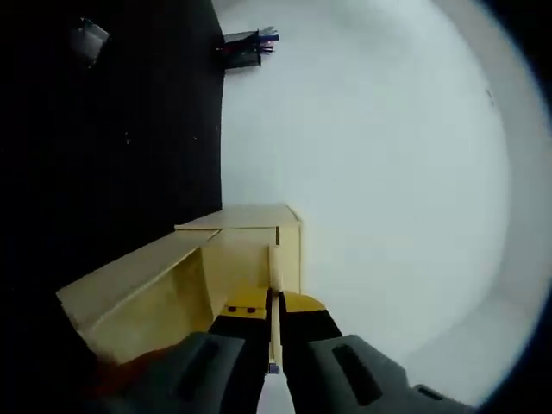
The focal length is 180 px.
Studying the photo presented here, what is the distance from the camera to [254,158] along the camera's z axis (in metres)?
0.275

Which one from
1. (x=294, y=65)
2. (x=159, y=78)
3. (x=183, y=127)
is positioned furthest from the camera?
(x=294, y=65)

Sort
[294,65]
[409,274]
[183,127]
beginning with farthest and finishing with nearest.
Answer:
[409,274] > [294,65] > [183,127]

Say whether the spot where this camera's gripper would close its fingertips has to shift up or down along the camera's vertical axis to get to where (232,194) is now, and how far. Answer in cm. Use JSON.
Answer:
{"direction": "up", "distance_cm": 7.0}

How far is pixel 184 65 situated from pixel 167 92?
0.054m

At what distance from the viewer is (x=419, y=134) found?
271 millimetres

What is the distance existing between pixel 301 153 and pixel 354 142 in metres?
0.093

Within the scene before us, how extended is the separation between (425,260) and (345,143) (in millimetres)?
310

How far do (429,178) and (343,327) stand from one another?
0.357m

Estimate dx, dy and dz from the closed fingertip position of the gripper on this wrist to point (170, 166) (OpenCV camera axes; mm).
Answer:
(-105, -90, 29)

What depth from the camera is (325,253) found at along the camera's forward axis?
11.45 inches

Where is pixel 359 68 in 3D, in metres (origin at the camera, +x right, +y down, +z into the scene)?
(0.157, -0.273, 0.258)

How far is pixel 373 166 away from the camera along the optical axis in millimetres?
278

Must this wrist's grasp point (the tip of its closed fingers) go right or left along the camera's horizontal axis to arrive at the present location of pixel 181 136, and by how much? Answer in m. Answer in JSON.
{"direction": "left", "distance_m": 0.105}

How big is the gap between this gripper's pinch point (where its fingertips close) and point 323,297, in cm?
22.5

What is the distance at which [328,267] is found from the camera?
0.293 meters

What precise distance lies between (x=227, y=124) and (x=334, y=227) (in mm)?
242

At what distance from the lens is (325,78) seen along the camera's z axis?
0.860ft

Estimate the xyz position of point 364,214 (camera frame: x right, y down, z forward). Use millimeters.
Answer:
(142, 13, 285)

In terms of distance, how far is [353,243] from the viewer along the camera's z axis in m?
0.290

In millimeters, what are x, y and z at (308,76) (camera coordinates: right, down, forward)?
(51, -232, 262)

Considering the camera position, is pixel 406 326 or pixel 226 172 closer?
pixel 226 172

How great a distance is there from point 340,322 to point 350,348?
338 mm

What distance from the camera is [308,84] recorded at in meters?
0.264

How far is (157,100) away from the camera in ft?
0.380

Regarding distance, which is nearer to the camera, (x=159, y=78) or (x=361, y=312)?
(x=159, y=78)

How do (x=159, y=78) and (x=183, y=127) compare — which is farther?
(x=183, y=127)
